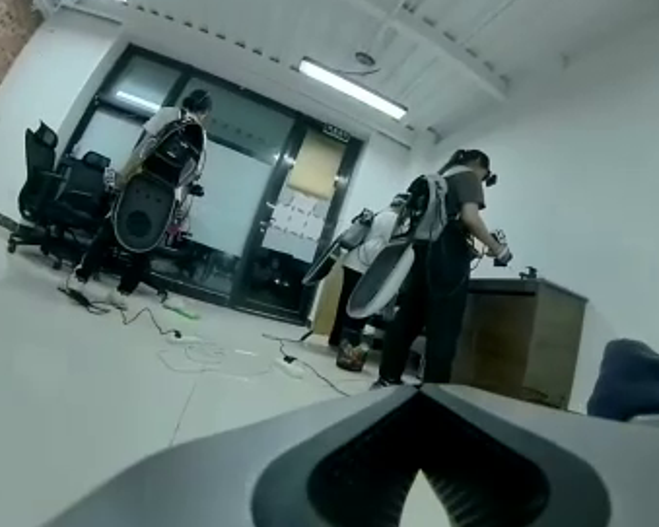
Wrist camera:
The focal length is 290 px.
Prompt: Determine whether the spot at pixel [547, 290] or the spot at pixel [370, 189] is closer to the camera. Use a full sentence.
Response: Between the spot at pixel [547, 290] and the spot at pixel [370, 189], the one closer to the camera is the spot at pixel [547, 290].

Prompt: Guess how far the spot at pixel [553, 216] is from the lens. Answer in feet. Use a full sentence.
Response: The z-distance from the camera to the spot at pixel [553, 216] is 5 ft.

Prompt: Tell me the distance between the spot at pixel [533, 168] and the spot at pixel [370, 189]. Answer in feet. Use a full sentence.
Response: A string stretched from the spot at pixel [533, 168] to the spot at pixel [370, 189] would measure 7 ft.

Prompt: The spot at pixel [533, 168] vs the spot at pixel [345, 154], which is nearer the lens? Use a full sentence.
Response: Looking at the spot at pixel [533, 168] and the spot at pixel [345, 154], what sits nearer the lens is the spot at pixel [533, 168].

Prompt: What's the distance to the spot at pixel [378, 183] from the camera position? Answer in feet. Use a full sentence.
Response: The estimated depth of the spot at pixel [378, 183] from the camera is 12 ft.

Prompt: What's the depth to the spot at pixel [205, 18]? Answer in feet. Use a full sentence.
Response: The picture puts the spot at pixel [205, 18] at a depth of 9 ft.

